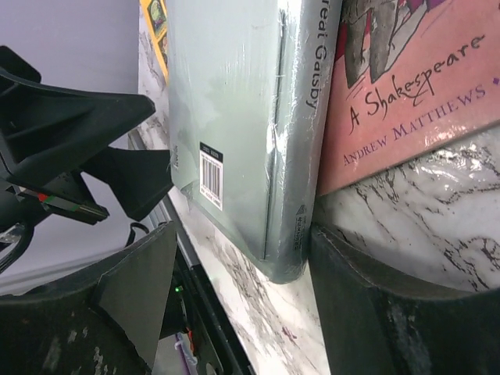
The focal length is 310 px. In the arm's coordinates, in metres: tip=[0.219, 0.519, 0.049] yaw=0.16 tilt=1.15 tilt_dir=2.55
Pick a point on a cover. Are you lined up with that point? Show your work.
Cover: pixel (414, 86)
Where the gripper would land if it went straight down: (245, 228)
Offset right in the picture ≈ 0.068 m
Offset up in the picture ≈ 0.060 m
Picture right, in the arm's axes = (cos(yaw), sin(yaw)) = (cos(0.16), sin(0.16)) = (0.987, 0.159)
Picture up, in the arm's axes = (-sin(yaw), cos(yaw)) = (-0.159, 0.987)
Move = offset right * picture right + offset up * picture up = 0.068 * (0.987, 0.159) + 0.060 * (-0.159, 0.987) = (0.058, 0.070) m
New position = tip + move = (0.219, 0.519) + (0.058, 0.070) = (0.277, 0.589) m
Length of the move = sqrt(0.058^2 + 0.070^2) = 0.091 m
Lined up (within 0.02 m)? 0.091 >= 0.02, so no
